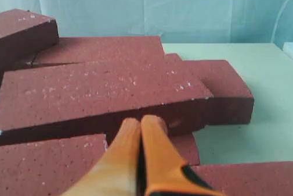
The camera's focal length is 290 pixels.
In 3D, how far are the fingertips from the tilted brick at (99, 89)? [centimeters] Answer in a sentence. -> It's 22.9cm.
